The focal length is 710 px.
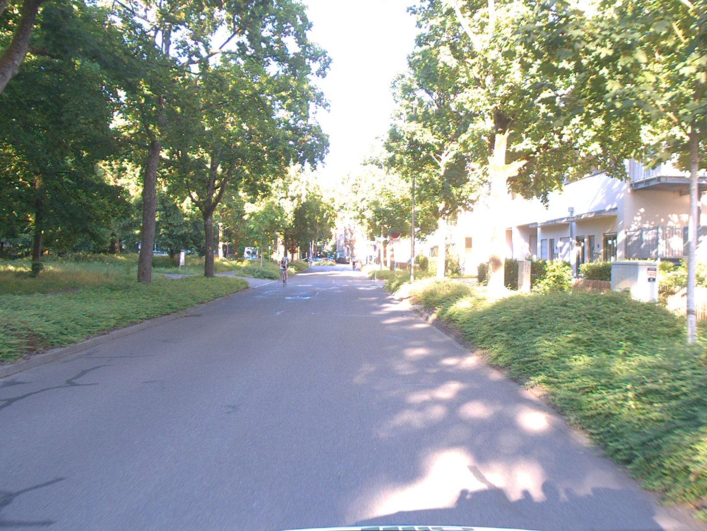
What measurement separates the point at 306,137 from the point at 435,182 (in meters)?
6.36

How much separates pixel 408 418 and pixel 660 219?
25.5 metres

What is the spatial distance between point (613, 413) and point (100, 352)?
28.5 ft

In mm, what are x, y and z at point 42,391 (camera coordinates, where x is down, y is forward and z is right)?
(1397, 8467, -3623)

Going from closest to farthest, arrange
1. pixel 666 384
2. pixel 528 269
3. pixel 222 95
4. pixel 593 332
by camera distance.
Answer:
pixel 666 384
pixel 593 332
pixel 222 95
pixel 528 269

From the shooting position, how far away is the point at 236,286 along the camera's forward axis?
32285mm

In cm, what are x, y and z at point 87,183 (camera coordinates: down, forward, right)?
(-334, 3097, -1137)

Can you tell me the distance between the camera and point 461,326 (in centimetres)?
1476

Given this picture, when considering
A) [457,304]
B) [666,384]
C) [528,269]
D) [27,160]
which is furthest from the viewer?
[27,160]

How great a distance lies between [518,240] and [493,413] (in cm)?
4255

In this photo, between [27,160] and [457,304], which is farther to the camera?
[27,160]

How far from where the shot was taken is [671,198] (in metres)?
29.0

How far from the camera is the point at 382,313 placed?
20.2 metres

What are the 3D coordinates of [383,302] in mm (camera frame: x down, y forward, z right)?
(1258, 25096, 1049)

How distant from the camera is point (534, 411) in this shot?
290 inches

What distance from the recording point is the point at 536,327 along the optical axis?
1052 cm

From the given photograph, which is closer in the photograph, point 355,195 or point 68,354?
point 68,354

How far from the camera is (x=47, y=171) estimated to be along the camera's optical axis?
98.3 feet

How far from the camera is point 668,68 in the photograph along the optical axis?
25.8ft

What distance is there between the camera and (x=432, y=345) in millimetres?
13033

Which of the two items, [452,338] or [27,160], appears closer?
[452,338]

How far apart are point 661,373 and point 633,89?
3442 mm

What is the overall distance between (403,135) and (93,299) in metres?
15.1
